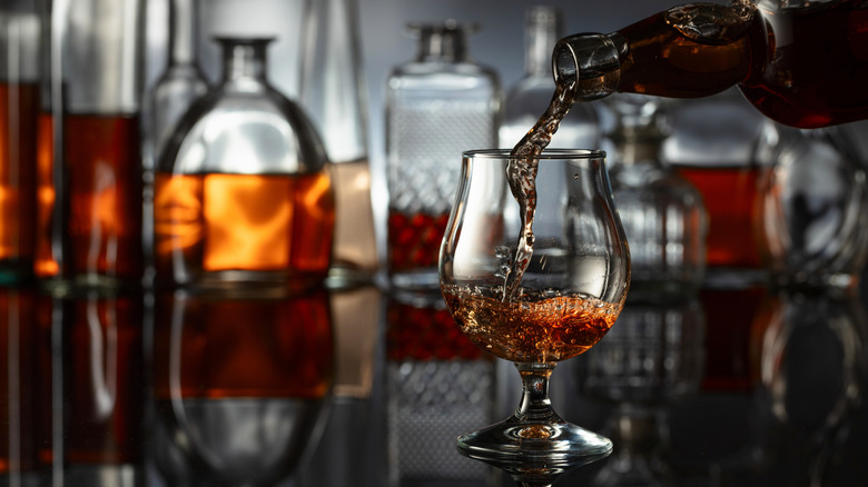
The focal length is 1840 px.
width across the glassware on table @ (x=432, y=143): 8 cm
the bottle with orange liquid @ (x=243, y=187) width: 13 cm
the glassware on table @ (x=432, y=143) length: 21 cm
